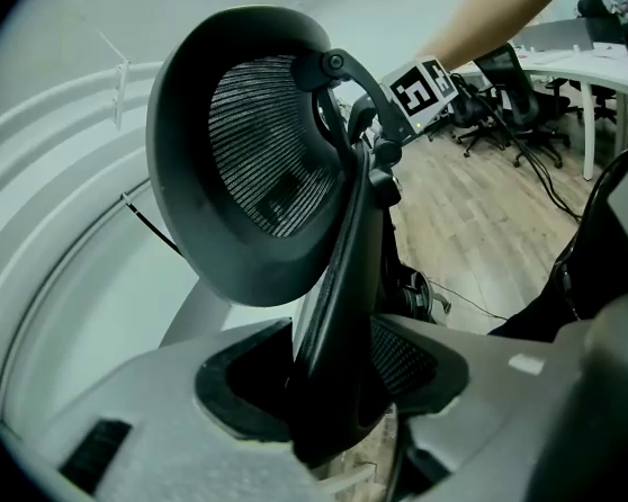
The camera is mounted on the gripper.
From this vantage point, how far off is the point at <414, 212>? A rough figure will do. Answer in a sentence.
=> The camera's distance to the point at <414, 212> comes out to 1.4 meters.
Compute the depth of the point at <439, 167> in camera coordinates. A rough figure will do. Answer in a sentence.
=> The camera is separated from the point at <439, 167> by 1.4 meters.
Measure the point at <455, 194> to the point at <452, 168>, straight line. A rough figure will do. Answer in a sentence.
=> Between the point at <455, 194> and the point at <452, 168>, the distance is 0.4 meters.
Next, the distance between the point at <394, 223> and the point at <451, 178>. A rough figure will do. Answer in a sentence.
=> The vector from the point at <394, 223> to the point at <451, 178> has a length of 0.7 meters.
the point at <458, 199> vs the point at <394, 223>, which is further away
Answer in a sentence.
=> Seen from the camera, of the point at <458, 199> and the point at <394, 223> the further one is the point at <394, 223>.
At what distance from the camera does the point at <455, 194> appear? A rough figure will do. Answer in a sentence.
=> The point at <455, 194> appears at a camera distance of 1.1 meters.
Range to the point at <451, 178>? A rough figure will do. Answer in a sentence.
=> The point at <451, 178> is at a depth of 1.2 meters.
